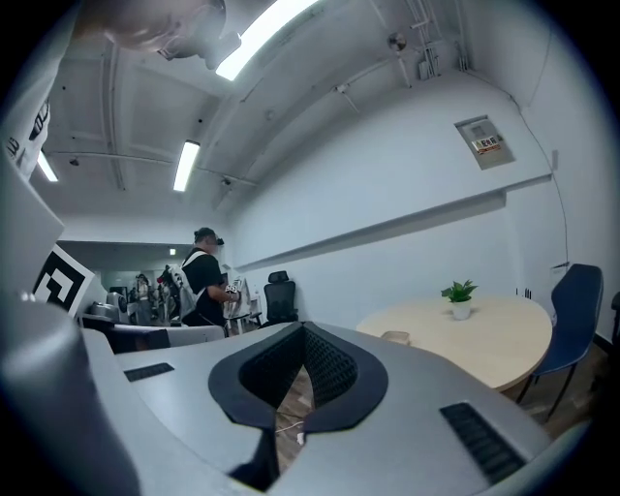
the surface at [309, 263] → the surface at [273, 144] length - 74.6 in.
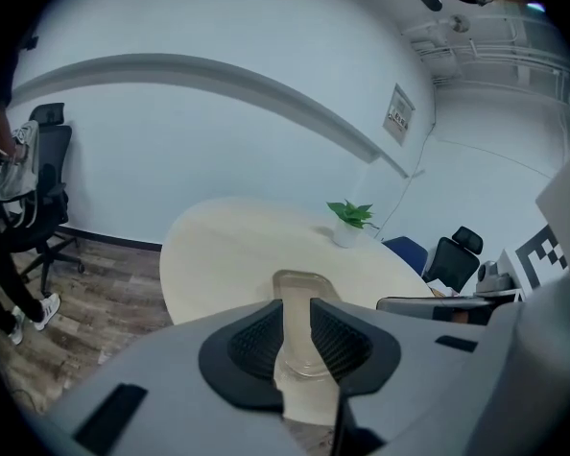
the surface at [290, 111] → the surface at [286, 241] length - 40.0 in.
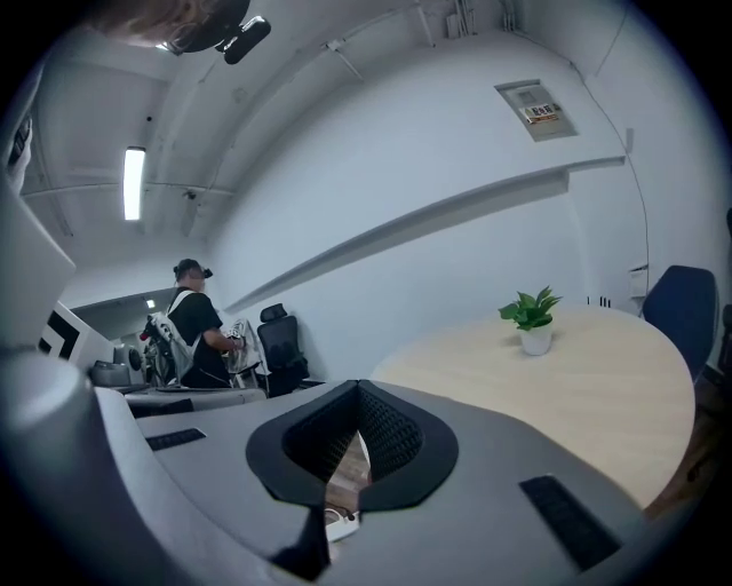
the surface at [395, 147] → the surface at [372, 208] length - 19.6 in.
